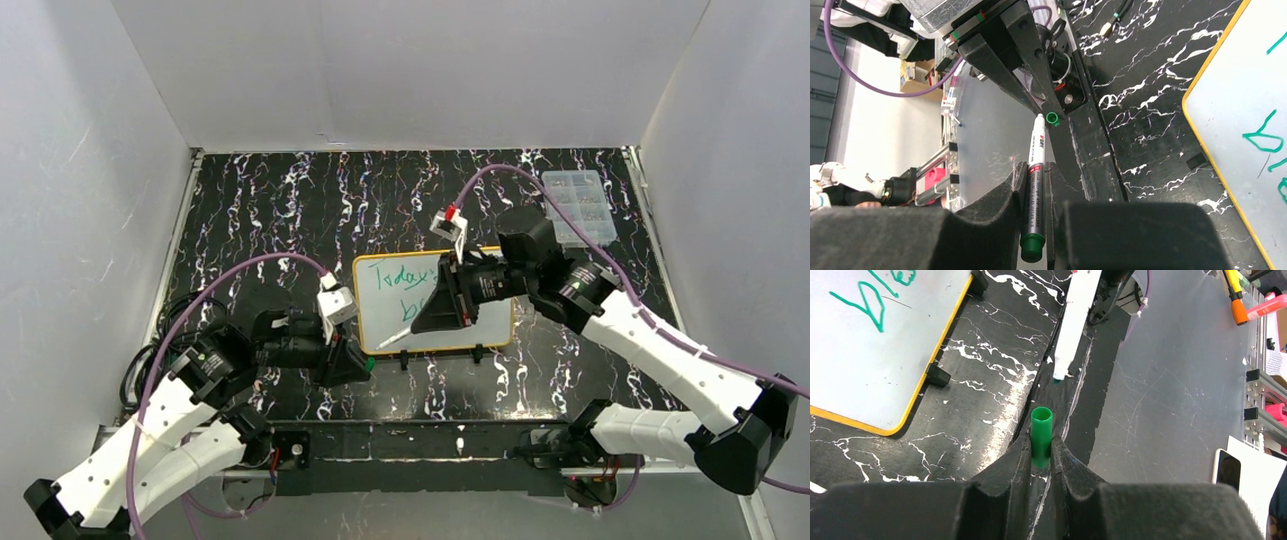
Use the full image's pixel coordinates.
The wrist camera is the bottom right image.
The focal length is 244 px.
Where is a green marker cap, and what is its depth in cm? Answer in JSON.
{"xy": [1041, 436], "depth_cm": 12.8}
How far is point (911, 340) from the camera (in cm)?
25.1
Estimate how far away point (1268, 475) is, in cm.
55.4
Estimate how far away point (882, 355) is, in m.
0.22
